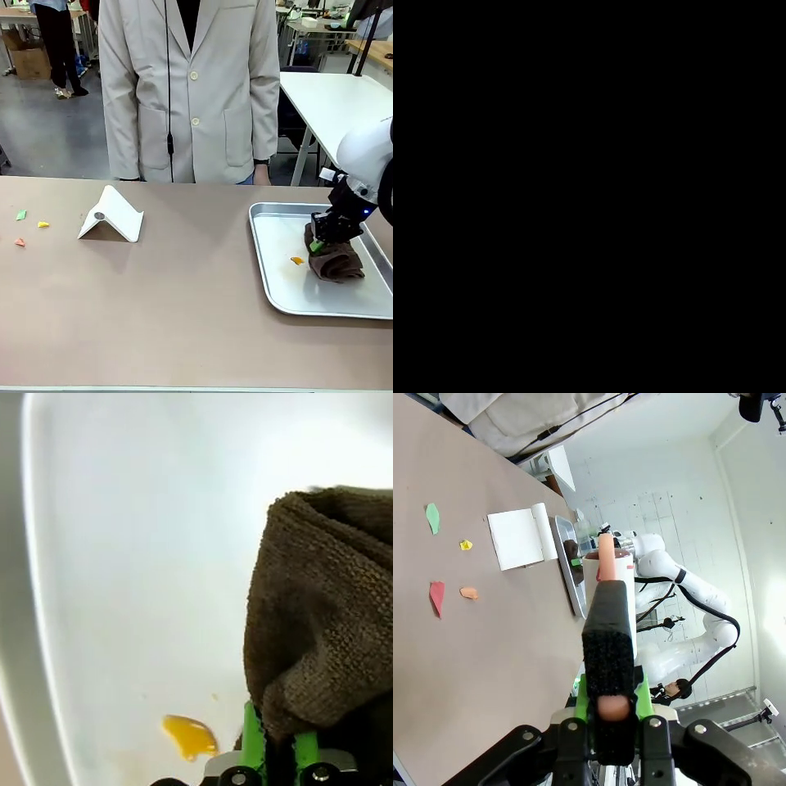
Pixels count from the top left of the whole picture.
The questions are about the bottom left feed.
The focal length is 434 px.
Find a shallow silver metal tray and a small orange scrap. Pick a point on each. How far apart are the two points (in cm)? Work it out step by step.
Shallow silver metal tray: at (119, 482), depth ~ 17.9 cm
Small orange scrap: at (188, 736), depth ~ 20.5 cm
Offset in the image plane ~ 12.1 cm
Depth offset = 20.5 - 17.9 = 2.6 cm
Distance = sqrt(offset in the image plane**2 + depth offset**2) = sqrt(12.1**2 + 2.6**2) = 12.4 cm
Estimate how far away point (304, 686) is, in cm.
11.5
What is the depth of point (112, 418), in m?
0.17
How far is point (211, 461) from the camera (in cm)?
15.6
